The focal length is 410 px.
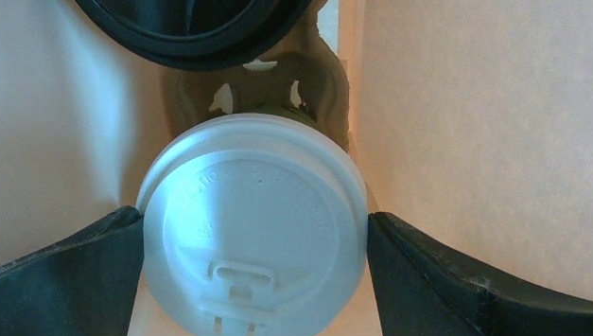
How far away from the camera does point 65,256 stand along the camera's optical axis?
89 mm

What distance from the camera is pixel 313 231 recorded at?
12.8 centimetres

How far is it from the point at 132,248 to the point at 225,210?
0.030 m

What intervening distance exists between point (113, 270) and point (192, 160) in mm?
37

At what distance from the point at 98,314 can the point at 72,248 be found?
1.7 cm

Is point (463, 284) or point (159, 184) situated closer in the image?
point (463, 284)

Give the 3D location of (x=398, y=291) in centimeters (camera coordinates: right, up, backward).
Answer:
(2.5, -3.1, -10.5)

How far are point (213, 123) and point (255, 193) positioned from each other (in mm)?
25

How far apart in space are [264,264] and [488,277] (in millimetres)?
68

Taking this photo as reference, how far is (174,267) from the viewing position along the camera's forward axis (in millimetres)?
131

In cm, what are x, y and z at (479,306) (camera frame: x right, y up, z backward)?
(3.0, -2.2, -6.9)

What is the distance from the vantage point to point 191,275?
133 millimetres

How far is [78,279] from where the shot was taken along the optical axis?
85 mm

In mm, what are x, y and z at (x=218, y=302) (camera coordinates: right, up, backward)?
(-26, -45, -135)

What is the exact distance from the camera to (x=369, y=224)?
0.431 feet

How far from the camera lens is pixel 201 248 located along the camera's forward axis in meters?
0.131

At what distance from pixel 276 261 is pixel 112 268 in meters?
0.051

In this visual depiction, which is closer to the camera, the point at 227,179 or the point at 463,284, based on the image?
the point at 463,284

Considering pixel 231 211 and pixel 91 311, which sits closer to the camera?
pixel 91 311

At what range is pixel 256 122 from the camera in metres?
0.122

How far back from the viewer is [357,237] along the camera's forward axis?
12.9 centimetres
